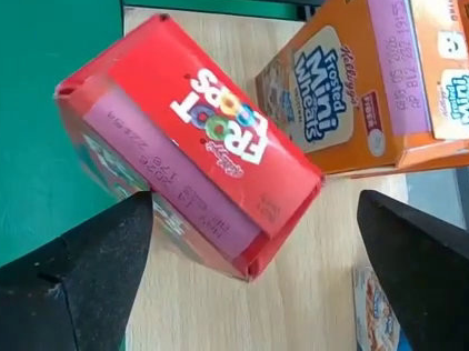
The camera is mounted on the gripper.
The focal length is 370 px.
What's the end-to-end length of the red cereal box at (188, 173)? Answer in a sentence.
The estimate for the length of the red cereal box at (188, 173) is 74 mm.
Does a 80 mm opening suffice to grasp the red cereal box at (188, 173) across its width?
yes
